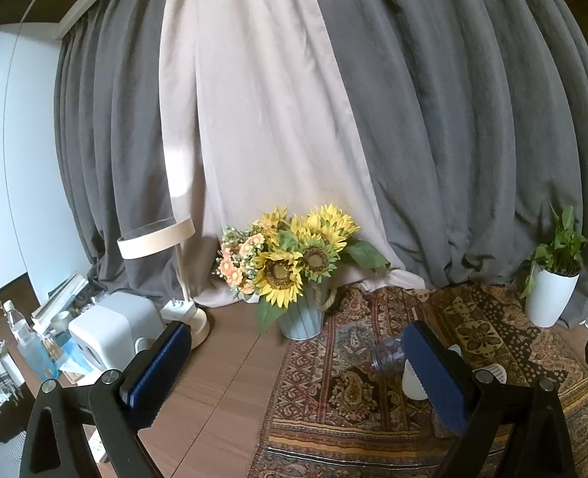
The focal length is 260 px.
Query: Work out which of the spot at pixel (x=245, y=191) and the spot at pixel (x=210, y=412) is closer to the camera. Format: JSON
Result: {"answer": "spot at pixel (x=210, y=412)"}
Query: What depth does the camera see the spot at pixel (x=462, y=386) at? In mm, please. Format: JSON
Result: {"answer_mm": 58}
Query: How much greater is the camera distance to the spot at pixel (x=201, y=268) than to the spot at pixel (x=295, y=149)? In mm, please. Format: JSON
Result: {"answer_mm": 187}
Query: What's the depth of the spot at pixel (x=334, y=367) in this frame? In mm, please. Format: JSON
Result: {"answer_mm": 444}
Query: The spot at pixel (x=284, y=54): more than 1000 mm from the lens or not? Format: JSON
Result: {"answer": false}
